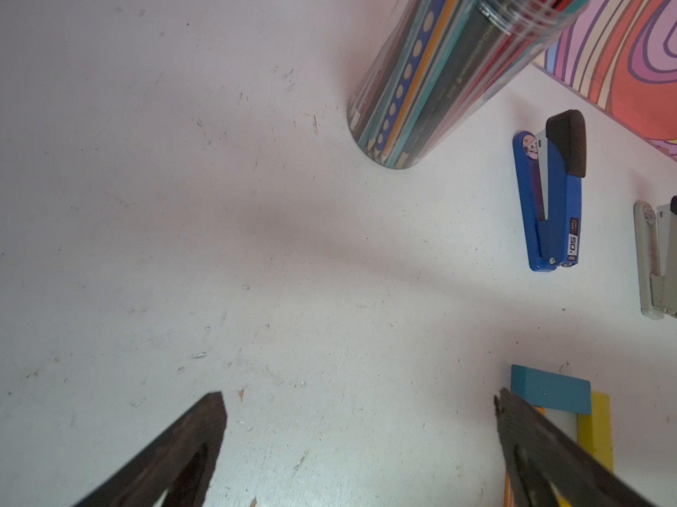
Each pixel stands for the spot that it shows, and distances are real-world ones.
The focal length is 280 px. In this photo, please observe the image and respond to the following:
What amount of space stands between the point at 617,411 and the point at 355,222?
343 millimetres

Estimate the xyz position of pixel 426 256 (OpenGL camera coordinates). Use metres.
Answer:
(0.079, -0.002, -0.247)

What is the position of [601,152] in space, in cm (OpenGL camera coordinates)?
(36.4, 13.1, -36.4)

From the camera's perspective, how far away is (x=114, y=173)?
187 mm

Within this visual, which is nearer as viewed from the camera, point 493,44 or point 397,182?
point 493,44

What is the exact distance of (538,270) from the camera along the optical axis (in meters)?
0.280

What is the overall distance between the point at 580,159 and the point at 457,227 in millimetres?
134

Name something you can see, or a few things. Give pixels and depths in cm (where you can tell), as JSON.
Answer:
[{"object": "clear cup", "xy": [433, 78]}, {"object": "light blue block", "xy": [550, 391], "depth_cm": 24.2}]

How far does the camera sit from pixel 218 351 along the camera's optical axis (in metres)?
0.187

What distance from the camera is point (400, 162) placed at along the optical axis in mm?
240

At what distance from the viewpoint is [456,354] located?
0.238 meters

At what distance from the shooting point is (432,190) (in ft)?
0.860

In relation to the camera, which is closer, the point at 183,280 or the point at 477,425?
the point at 183,280

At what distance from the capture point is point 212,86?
216mm

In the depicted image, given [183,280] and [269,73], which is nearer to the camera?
[183,280]

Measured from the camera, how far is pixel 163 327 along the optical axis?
18.1cm

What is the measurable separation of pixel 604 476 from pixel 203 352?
0.621 feet

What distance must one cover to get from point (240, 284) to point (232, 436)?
0.087 meters
